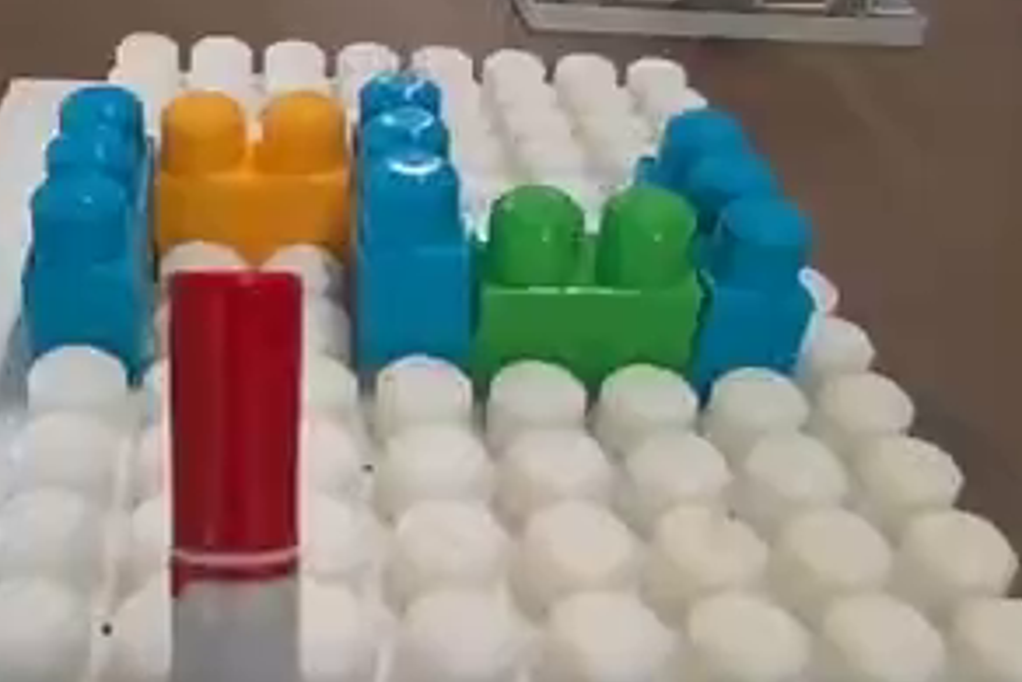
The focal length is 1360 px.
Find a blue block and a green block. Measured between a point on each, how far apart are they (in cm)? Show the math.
Blue block: pixel (411, 236), depth ~ 37.0 cm
Green block: pixel (607, 306), depth ~ 37.7 cm
Offset in the image plane ~ 5.8 cm
Depth offset = 37.7 - 37.0 = 0.7 cm
Total distance = sqrt(offset in the image plane**2 + depth offset**2) = sqrt(5.8**2 + 0.7**2) = 5.8 cm
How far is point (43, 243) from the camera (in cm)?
36.9
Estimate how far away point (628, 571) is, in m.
0.316
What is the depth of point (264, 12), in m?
0.723
